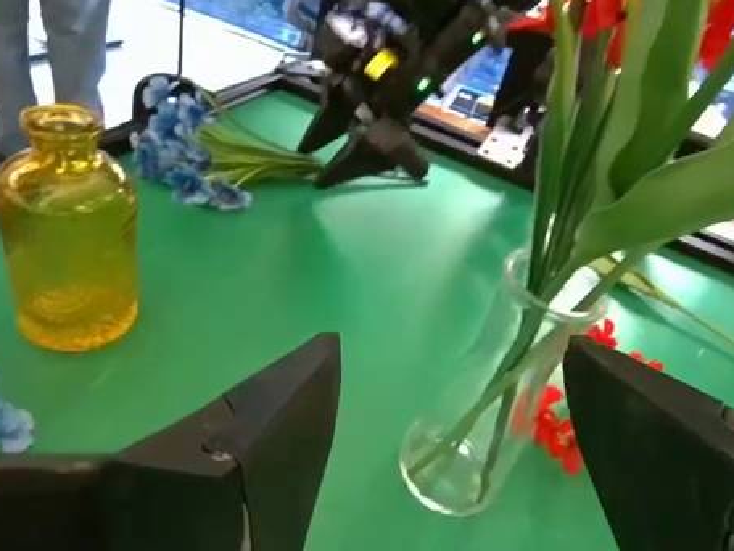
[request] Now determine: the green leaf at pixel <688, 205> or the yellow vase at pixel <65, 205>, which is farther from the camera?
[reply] The yellow vase
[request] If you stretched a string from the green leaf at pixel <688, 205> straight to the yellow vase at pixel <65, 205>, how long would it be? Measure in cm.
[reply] 26.8 cm
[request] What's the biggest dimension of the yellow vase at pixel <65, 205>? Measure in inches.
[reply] 5.4 in
